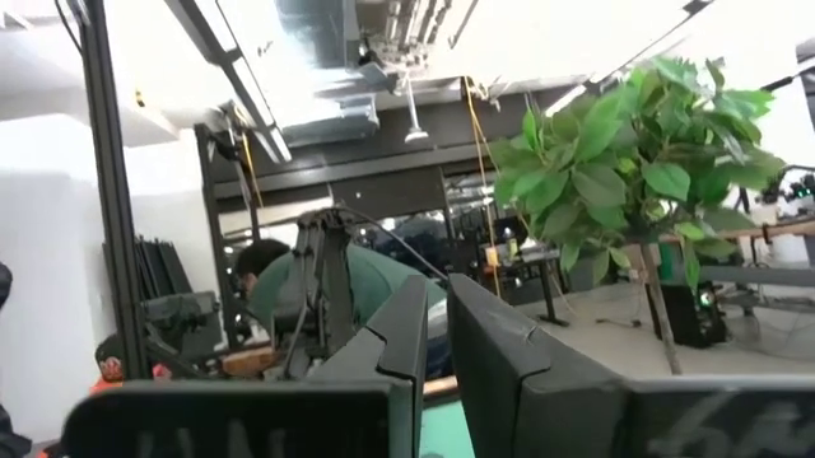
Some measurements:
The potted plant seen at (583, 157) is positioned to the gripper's right.
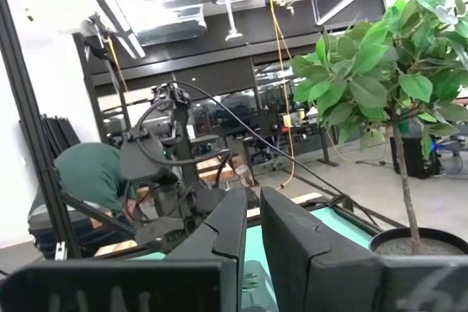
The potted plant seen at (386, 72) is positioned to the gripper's right.
